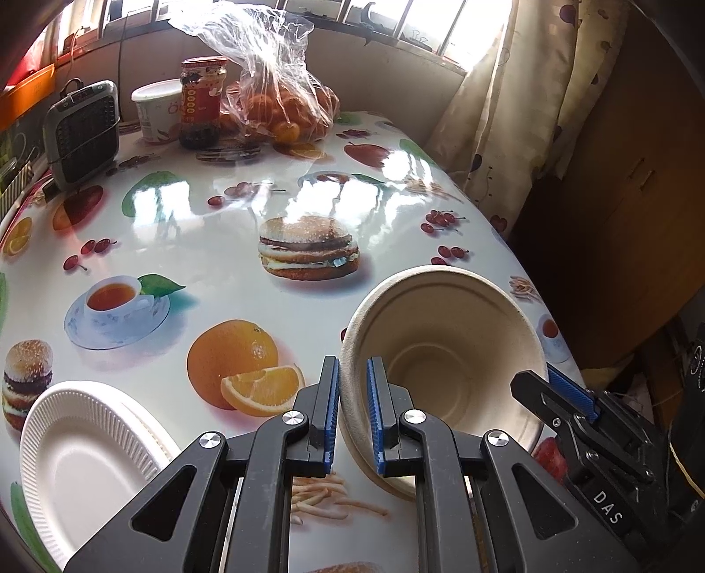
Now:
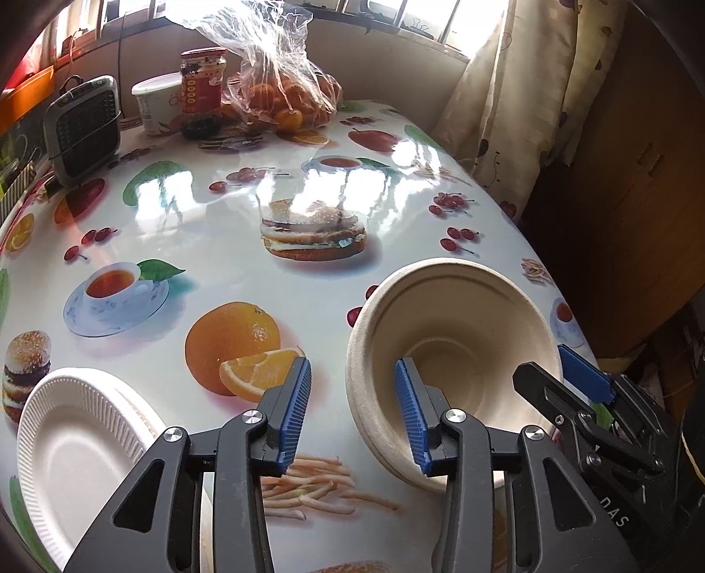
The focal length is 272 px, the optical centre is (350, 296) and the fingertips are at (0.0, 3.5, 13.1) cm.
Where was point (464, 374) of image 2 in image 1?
[452, 380]
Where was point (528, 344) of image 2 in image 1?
[516, 351]
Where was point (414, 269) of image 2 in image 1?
[404, 277]
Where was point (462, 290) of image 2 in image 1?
[451, 297]
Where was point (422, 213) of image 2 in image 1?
[413, 228]
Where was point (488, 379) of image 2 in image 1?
[476, 385]
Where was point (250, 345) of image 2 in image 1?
[249, 362]
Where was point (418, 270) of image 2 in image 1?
[408, 278]
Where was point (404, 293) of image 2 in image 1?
[393, 301]
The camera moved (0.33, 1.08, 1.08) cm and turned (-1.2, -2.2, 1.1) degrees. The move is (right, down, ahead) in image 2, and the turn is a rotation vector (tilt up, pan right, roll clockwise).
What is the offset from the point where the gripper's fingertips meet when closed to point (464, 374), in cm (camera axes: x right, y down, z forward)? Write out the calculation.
Same point in image 1: (452, 380)
Lens distortion: too large to triangulate
Estimated depth ≈ 16.6 cm
Right of the camera ≈ 7.7 cm
Down from the camera ≈ 5.3 cm
From the fingertips = (right, down, depth) - fingertips = (7.7, 5.3, 16.6) - (0.0, 3.5, 13.1) = (7.7, 1.8, 3.5) cm
Between the fingers? no
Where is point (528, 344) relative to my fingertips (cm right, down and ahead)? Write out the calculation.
Same point in image 1: (516, 351)
Lens distortion: too large to triangulate
Estimated depth ≈ 14.4 cm
Right of the camera ≈ 11.3 cm
Down from the camera ≈ 3.1 cm
From the fingertips = (right, down, depth) - fingertips = (11.3, 3.1, 14.4) - (0.0, 3.5, 13.1) = (11.3, -0.4, 1.3) cm
Between the fingers? no
